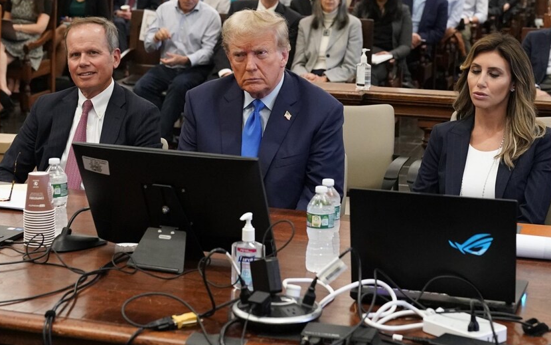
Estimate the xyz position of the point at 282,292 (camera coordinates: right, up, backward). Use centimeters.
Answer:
(2, -29, -203)

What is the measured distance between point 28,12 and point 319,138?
19.8ft

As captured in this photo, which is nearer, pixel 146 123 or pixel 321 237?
pixel 321 237

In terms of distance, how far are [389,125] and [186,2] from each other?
312 centimetres

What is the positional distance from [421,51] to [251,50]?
17.3 feet

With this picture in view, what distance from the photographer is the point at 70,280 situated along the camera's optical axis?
2.17 metres

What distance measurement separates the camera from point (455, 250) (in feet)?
6.25

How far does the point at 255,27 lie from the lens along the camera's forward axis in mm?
2942

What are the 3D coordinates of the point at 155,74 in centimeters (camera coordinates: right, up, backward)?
(-98, 80, -681)

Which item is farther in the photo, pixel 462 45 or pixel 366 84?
pixel 462 45

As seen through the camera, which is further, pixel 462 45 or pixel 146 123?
pixel 462 45

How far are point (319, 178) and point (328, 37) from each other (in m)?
3.80

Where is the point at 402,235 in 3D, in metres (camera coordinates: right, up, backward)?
(0.29, -0.15, -1.94)

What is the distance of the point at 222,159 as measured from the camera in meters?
2.09

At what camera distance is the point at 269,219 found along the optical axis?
84.4 inches

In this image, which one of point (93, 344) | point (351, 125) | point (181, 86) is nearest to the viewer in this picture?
point (93, 344)

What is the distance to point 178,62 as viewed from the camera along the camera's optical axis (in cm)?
673

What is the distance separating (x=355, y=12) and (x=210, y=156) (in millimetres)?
5566

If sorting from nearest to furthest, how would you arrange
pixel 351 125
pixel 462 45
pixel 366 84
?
pixel 351 125 < pixel 366 84 < pixel 462 45

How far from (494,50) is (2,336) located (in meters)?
2.10

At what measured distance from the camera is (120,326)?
186 cm

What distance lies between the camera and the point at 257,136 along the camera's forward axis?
10.0 feet

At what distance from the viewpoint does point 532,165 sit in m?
3.09
